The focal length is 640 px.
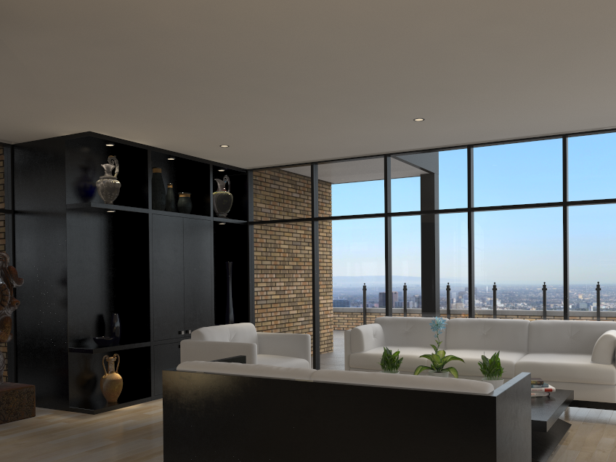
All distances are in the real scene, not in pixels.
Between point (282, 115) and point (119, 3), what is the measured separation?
2.42 metres

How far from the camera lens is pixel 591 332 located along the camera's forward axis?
6.01 metres

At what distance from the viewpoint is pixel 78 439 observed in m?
5.18

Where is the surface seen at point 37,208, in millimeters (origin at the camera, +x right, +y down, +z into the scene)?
(-2762, -220, 6657)

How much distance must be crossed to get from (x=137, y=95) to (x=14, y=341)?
3.25 metres

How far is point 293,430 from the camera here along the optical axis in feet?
11.1

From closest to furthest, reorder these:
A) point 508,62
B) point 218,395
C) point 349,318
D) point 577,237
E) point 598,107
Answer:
point 218,395 → point 508,62 → point 598,107 → point 577,237 → point 349,318

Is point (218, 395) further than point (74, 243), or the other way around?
point (74, 243)

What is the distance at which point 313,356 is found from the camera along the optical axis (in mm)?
7878

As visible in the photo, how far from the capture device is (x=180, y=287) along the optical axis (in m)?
7.29

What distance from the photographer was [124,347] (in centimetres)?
651

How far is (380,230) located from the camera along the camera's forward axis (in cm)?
759

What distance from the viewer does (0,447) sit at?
4.96m

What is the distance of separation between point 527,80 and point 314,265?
383 centimetres

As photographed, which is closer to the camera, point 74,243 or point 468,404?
point 468,404

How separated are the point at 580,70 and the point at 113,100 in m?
3.54

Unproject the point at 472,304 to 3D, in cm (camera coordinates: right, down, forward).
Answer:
(180, 80, 695)

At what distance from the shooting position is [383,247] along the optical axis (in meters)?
7.56

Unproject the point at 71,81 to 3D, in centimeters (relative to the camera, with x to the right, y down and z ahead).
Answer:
(-170, -107, 478)

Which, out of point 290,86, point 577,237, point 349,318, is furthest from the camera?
point 349,318

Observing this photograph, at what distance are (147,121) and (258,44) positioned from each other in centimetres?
223

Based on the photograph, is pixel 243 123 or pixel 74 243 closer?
pixel 243 123

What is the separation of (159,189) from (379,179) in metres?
2.53
